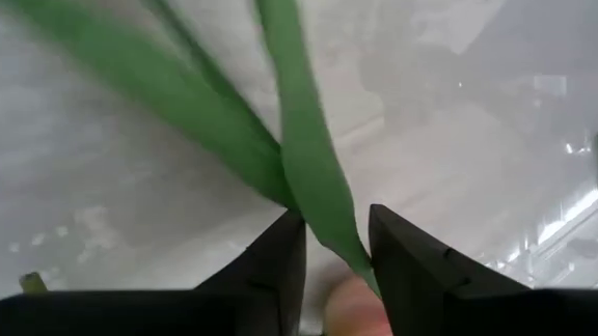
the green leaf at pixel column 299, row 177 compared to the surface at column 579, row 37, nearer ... green leaf at pixel column 299, row 177
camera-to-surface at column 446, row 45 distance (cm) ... 14
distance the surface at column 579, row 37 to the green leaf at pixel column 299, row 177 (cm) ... 17
